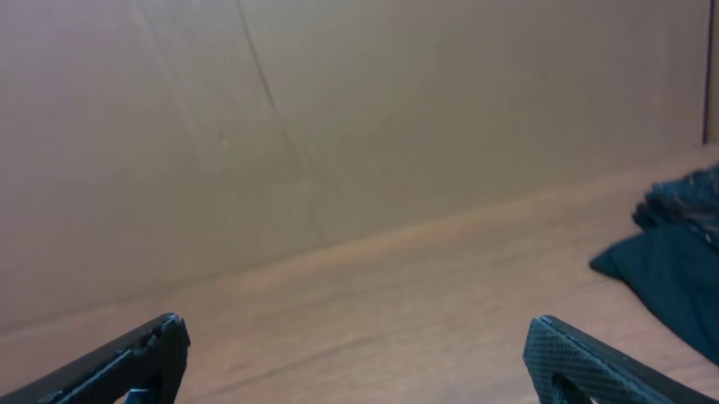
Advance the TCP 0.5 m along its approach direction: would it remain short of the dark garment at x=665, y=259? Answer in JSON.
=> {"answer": false}
